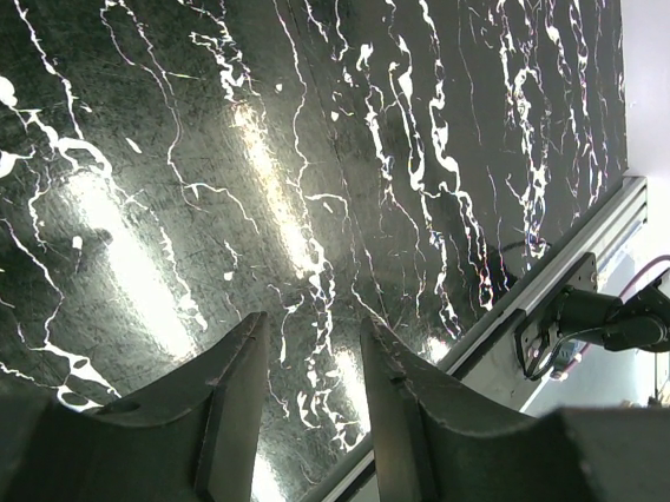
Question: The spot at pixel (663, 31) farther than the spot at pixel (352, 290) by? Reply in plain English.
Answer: Looks like 26.0 cm.

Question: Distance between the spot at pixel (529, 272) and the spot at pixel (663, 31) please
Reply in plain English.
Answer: approx 38.3 cm

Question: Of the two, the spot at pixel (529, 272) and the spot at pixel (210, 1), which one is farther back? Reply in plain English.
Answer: The spot at pixel (529, 272), by depth.

